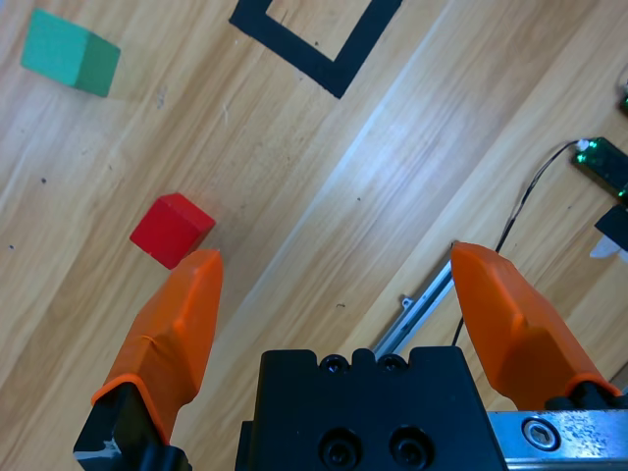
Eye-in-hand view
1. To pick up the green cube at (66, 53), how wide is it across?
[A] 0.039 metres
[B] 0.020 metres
[A] 0.039 metres
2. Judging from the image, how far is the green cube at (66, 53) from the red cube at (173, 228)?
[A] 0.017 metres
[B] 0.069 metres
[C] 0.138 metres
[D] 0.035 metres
[C] 0.138 metres
